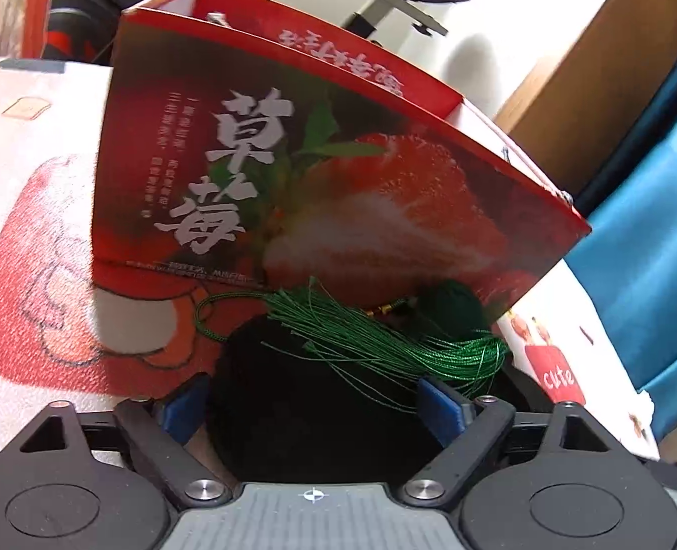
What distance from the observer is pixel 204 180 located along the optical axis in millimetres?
149

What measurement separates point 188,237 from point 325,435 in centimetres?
11.0

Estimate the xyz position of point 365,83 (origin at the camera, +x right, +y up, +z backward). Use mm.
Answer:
(11, 75, -132)

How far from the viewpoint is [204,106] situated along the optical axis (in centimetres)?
12.5

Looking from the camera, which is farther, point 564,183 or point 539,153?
point 564,183

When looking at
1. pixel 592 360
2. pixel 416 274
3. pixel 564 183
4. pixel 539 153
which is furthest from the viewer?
pixel 564 183

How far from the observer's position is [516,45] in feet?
2.027

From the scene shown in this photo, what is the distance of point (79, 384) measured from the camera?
125 mm

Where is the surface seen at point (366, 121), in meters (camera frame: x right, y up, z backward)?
(0.012, 0.063, -0.144)

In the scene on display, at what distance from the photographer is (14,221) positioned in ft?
0.495

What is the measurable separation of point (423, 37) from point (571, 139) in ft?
1.793

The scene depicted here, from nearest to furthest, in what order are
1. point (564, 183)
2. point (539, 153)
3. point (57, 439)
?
point (57, 439) → point (539, 153) → point (564, 183)

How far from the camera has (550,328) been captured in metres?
0.388

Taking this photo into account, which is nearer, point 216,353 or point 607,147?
point 216,353

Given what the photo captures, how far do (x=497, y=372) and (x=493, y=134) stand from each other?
24.9 cm

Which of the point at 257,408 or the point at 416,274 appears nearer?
the point at 257,408

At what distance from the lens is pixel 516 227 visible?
0.210m

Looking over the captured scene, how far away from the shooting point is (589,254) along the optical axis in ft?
1.832

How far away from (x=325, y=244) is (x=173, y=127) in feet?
0.311

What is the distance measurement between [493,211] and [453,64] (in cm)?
80.1

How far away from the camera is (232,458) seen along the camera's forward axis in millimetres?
122

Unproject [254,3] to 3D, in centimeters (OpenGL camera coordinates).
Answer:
(-6.9, 24.2, -26.2)

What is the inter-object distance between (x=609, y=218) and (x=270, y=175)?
619mm
